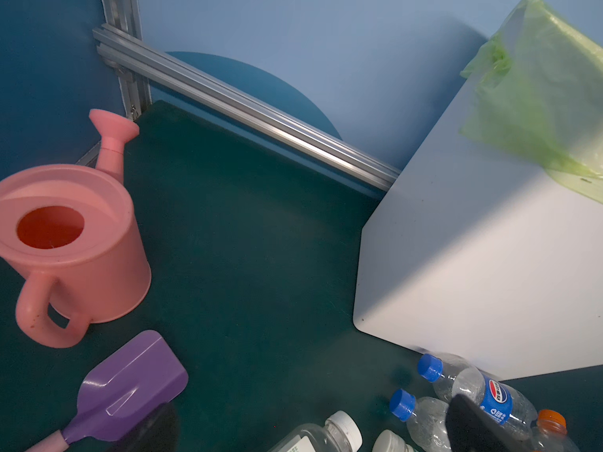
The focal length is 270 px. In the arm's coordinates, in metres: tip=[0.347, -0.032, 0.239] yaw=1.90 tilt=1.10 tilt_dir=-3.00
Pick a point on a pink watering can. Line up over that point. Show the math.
Pink watering can: at (57, 222)
Spot straight below the gripper: (228, 437)
Error right in the picture: about -0.171 m
Error up in the picture: about 0.136 m
Picture right, in the arm's axes = (cos(yaw), sin(yaw)) = (cos(1.90), sin(1.90)) = (-0.323, 0.946)
Picture up, in the arm's axes = (-sin(yaw), cos(yaw)) = (-0.946, -0.323)
Move = error right * picture right + error up * picture up = -0.171 * (-0.323, 0.946) + 0.136 * (-0.946, -0.323) = (-0.073, -0.206) m
New position = tip + move = (0.347, -0.032) + (-0.073, -0.206) = (0.274, -0.238) m
Distance to move = sqrt((-0.073)^2 + (-0.206)^2) = 0.219 m
Lined up already (within 0.02 m)? 0.219 >= 0.02, so no
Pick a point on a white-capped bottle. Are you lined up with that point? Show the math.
White-capped bottle: at (315, 449)
Spot straight below the gripper: (228, 437)
Error right in the picture: about 0.079 m
Error up in the picture: about -0.011 m
Picture right, in the arm's axes = (cos(yaw), sin(yaw)) = (cos(1.90), sin(1.90)) = (-0.323, 0.946)
Picture up, in the arm's axes = (-sin(yaw), cos(yaw)) = (-0.946, -0.323)
Move = error right * picture right + error up * picture up = 0.079 * (-0.323, 0.946) + (-0.011) * (-0.946, -0.323) = (-0.015, 0.078) m
New position = tip + move = (0.347, -0.032) + (-0.015, 0.078) = (0.332, 0.046) m
Distance to move = sqrt((-0.015)^2 + 0.078^2) = 0.079 m
Lined up (within 0.02 m)? 0.079 >= 0.02, so no
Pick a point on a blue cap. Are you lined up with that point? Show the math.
Blue cap: at (402, 402)
Spot straight below the gripper: (228, 437)
Error right in the picture: about 0.190 m
Error up in the picture: about 0.031 m
Picture right, in the arm's axes = (cos(yaw), sin(yaw)) = (cos(1.90), sin(1.90)) = (-0.323, 0.946)
Picture up, in the arm's axes = (-sin(yaw), cos(yaw)) = (-0.946, -0.323)
Move = error right * picture right + error up * picture up = 0.190 * (-0.323, 0.946) + 0.031 * (-0.946, -0.323) = (-0.091, 0.170) m
New position = tip + move = (0.347, -0.032) + (-0.091, 0.170) = (0.256, 0.138) m
Distance to move = sqrt((-0.091)^2 + 0.170^2) = 0.193 m
Lined up (within 0.02 m)? 0.193 >= 0.02, so no
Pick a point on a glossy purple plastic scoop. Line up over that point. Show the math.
Glossy purple plastic scoop: at (138, 379)
Spot straight below the gripper: (228, 437)
Error right in the picture: about -0.093 m
Error up in the picture: about 0.043 m
Picture right, in the arm's axes = (cos(yaw), sin(yaw)) = (cos(1.90), sin(1.90)) = (-0.323, 0.946)
Picture up, in the arm's axes = (-sin(yaw), cos(yaw)) = (-0.946, -0.323)
Move = error right * picture right + error up * picture up = -0.093 * (-0.323, 0.946) + 0.043 * (-0.946, -0.323) = (-0.011, -0.102) m
New position = tip + move = (0.347, -0.032) + (-0.011, -0.102) = (0.336, -0.134) m
Distance to move = sqrt((-0.011)^2 + (-0.102)^2) = 0.103 m
Lined up already (within 0.02 m)? 0.103 >= 0.02, so no
